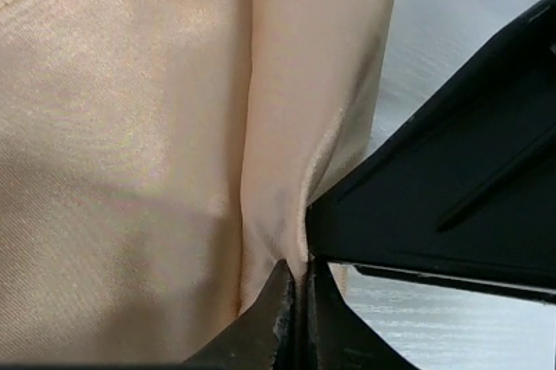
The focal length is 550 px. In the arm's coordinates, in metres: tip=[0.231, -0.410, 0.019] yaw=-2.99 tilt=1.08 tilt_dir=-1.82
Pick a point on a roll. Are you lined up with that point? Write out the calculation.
Roll: pixel (316, 49)
Spot straight below the gripper: (264, 268)
Error right in the image ≈ 0.003 m
Error up in the image ≈ 0.061 m
Image right, in the arm's axes = (cos(yaw), sin(yaw)) = (cos(-2.99), sin(-2.99)) = (-0.989, -0.151)
Image up, in the arm's axes = (-sin(yaw), cos(yaw)) = (0.151, -0.989)
Move = error right × image right + error up × image up = 0.003 × (-0.989, -0.151) + 0.061 × (0.151, -0.989) = (0.006, -0.061) m
New position = tip + move = (0.231, -0.410) + (0.006, -0.061) = (0.237, -0.471) m
Length of the move = √(0.006² + (-0.061)²) = 0.061 m
Lined up (within 0.02 m)? 0.061 ≥ 0.02, so no
